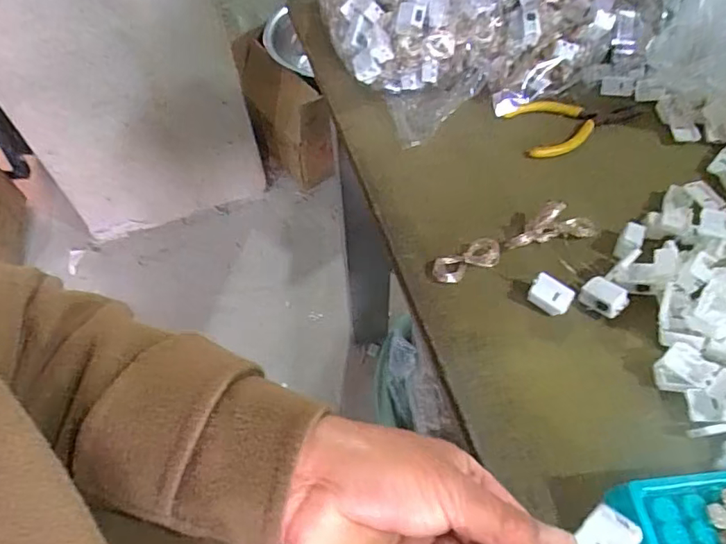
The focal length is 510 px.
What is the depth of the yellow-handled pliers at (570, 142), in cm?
45.2
